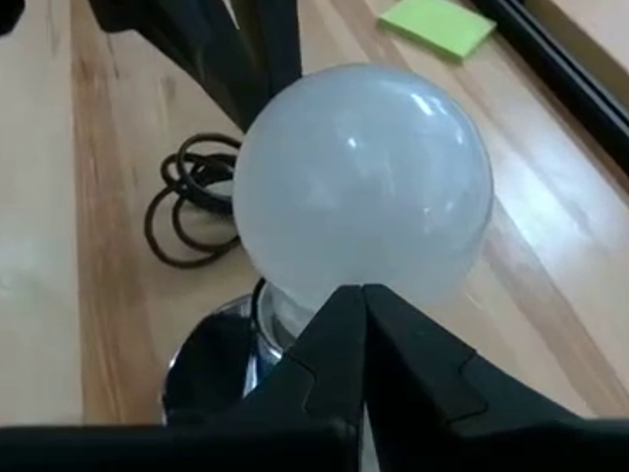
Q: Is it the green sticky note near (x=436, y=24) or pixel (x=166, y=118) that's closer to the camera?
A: Pixel (x=166, y=118)
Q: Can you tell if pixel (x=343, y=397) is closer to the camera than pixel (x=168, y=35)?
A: Yes
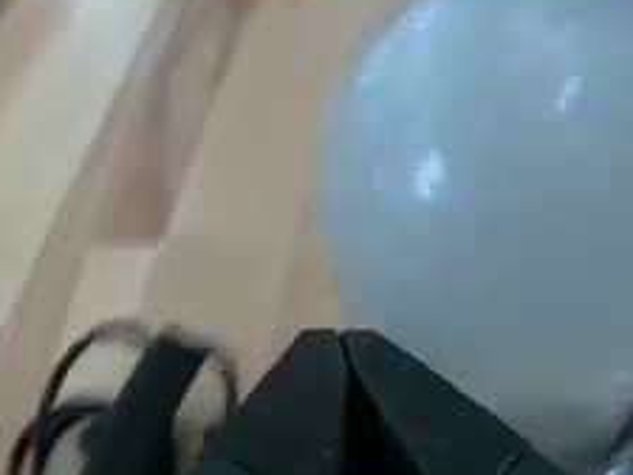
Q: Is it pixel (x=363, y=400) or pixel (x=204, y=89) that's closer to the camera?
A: Pixel (x=363, y=400)
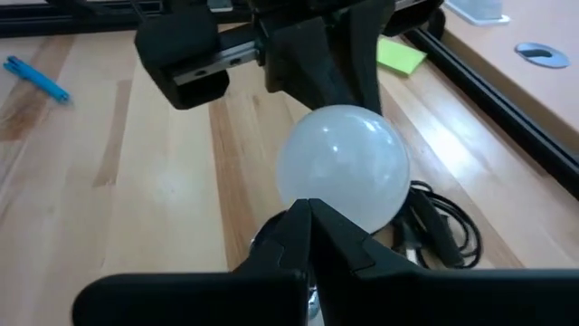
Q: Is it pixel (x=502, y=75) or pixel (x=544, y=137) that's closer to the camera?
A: Pixel (x=544, y=137)
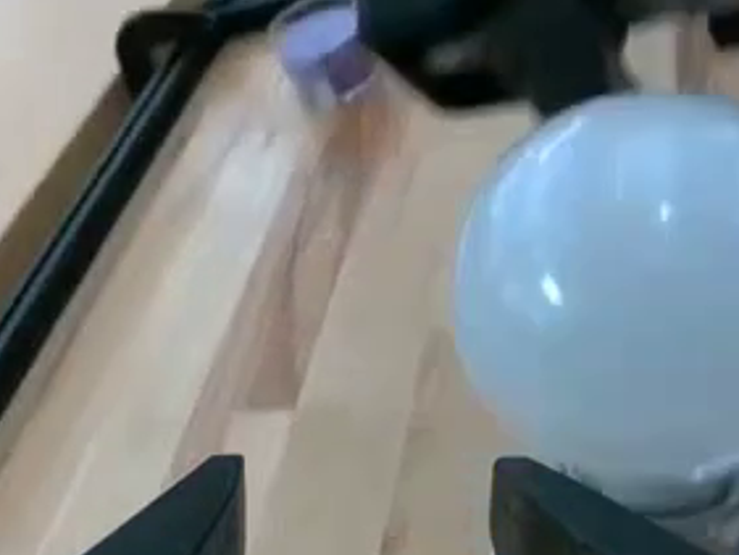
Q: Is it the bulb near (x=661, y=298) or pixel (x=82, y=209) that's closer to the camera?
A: The bulb near (x=661, y=298)
